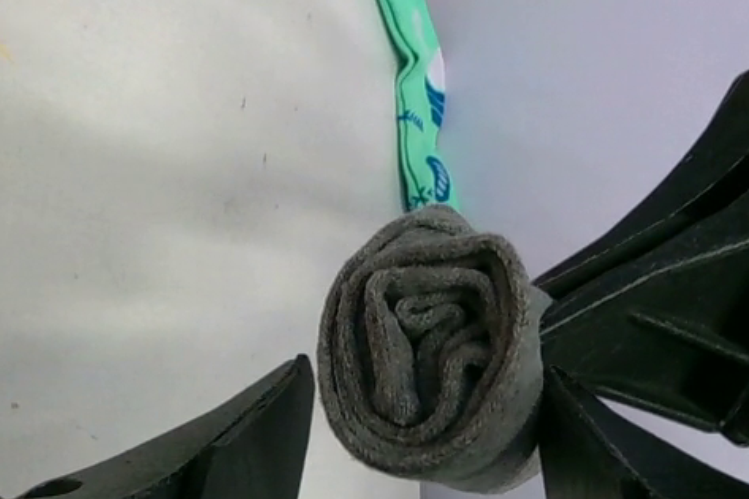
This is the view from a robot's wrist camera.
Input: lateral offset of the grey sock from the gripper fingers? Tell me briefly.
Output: 3 mm to the right, approximately.
